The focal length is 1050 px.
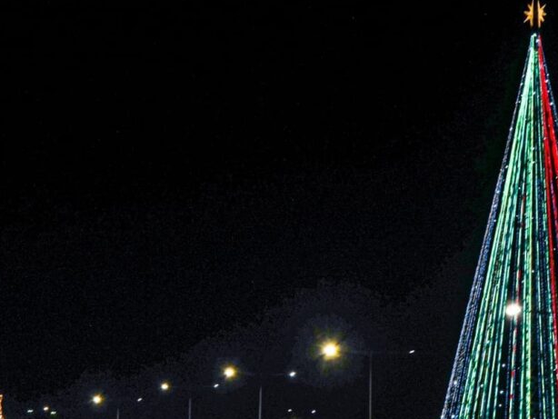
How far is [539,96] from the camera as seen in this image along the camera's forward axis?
61188 mm

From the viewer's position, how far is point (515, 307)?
38687 millimetres

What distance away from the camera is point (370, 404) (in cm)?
6550

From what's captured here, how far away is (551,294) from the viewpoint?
61.7 m

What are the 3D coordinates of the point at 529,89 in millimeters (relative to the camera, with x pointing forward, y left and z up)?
(60997, -14440, 6908)

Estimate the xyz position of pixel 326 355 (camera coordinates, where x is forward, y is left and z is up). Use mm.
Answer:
(46295, -2115, -6490)

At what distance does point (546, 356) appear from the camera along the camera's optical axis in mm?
63189

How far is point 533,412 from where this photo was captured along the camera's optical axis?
7811cm

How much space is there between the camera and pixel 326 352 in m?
44.9

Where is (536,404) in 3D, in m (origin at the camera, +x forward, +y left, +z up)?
(70.69, -17.38, -13.13)

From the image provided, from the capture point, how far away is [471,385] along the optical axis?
62.5 metres

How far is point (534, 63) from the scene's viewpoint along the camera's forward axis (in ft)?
201
